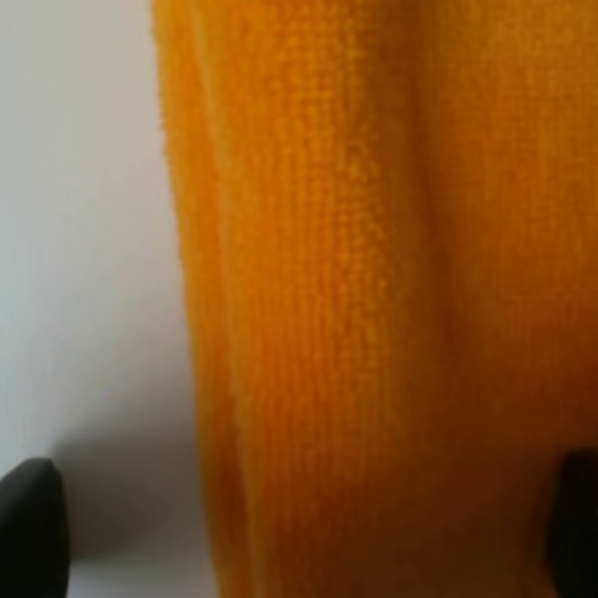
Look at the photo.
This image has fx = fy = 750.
Prompt: Operator question: how far should I jog the arm left/right and up/down to center on the terry cloth at (398, 249)? Answer in a sentence.
Response: The sideways and vertical offset from the gripper's axis to the terry cloth at (398, 249) is 12 mm to the right and 45 mm up.

Prompt: Please report the distance between the lens and the terry cloth at (398, 249). Answer in a sentence.
Response: The scene depth at the terry cloth at (398, 249) is 95 mm.

